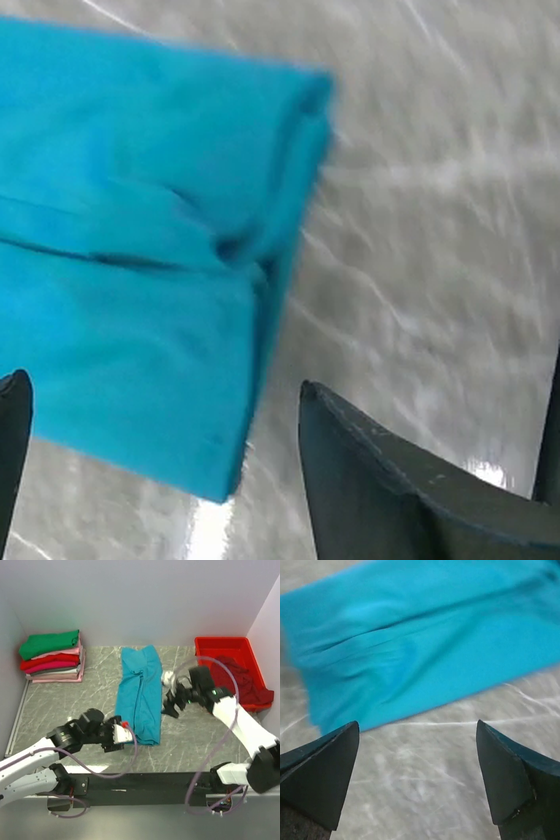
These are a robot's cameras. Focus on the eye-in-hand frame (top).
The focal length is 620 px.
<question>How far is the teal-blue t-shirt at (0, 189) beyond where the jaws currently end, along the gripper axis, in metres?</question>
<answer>0.187</answer>
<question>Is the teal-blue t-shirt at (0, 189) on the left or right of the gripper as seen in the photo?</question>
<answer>left</answer>
